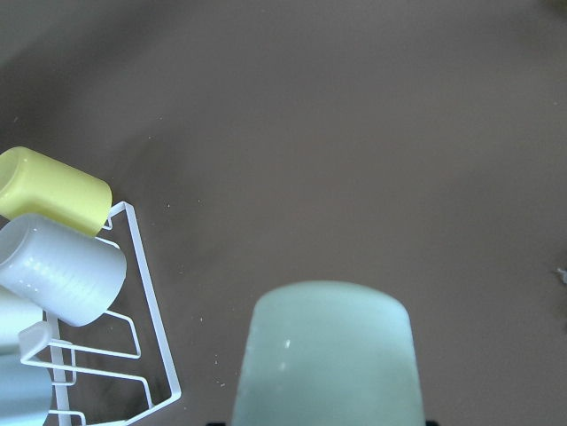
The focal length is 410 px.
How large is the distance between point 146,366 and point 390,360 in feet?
1.146

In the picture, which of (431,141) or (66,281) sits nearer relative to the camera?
(66,281)

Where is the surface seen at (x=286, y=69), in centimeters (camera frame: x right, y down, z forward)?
(0.2, -16.7, 48.3)

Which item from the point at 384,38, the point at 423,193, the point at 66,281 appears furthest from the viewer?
the point at 384,38

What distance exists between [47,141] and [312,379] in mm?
602

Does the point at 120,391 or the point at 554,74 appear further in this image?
the point at 120,391

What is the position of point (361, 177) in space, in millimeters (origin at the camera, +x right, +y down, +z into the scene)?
(75, -34, 404)

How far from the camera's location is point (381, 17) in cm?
46.2

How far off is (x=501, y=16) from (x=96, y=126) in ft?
1.665

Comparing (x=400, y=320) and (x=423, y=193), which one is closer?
(x=400, y=320)

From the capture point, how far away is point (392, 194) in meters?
0.387

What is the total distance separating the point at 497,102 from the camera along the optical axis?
0.383m

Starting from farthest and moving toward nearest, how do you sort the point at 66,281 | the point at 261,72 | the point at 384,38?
the point at 261,72
the point at 384,38
the point at 66,281

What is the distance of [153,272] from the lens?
1.469 feet

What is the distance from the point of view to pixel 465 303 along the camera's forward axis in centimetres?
33.5

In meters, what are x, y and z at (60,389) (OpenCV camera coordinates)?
(-0.236, 0.187, 0.431)

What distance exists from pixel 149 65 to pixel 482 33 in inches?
16.46

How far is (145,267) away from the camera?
1.479 ft

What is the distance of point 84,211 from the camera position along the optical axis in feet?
1.184

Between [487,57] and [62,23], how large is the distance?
0.652 m

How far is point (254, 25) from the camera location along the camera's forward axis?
526mm

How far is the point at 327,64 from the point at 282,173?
14.0cm

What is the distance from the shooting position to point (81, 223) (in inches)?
14.02
